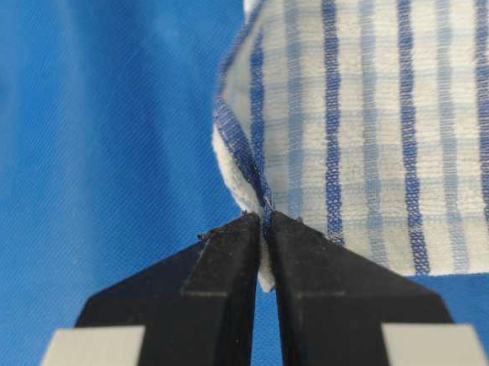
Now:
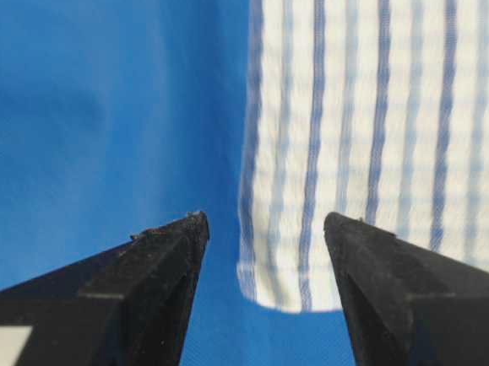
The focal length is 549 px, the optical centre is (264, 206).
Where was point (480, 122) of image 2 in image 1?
[448, 54]
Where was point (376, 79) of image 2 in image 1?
[323, 14]
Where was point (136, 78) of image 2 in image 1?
[48, 39]
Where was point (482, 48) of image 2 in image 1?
out of view
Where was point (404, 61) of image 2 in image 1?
out of view
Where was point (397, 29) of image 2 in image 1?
out of view
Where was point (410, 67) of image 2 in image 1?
out of view
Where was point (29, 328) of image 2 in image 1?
on the gripper
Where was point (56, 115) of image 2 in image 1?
out of view
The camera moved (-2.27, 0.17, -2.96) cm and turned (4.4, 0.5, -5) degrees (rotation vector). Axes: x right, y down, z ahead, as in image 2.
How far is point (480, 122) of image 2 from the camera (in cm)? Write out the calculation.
Same point in image 1: (448, 54)
Lens distortion: small
Without the rotation = (448, 54) rotated by (-4.4, -0.5, 5) degrees = (450, 115)
Disparity in x = 450 - 480 = -30 px
Pixels from centre = 450 - 264 = 186 px
Depth = (focal length * move right - pixels from centre * move ahead) / disparity = (549 * (-2.27) - 186 * (-2.96)) / (-30) = (-1246.23 - (-550.56)) / (-30) = -695.67 / (-30) = 23.2 cm
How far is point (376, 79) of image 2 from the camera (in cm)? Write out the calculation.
Same point in image 1: (323, 14)
Lens distortion: small
Without the rotation = (323, 14) rotated by (-4.4, -0.5, 5) degrees = (331, 66)
Disparity in x = 331 - 376 = -45 px
Pixels from centre = 331 - 264 = 67 px
Depth = (focal length * move right - pixels from centre * move ahead) / disparity = (549 * (-2.27) - 67 * (-2.96)) / (-45) = (-1246.23 - (-198.32)) / (-45) = -1047.91 / (-45) = 23.3 cm
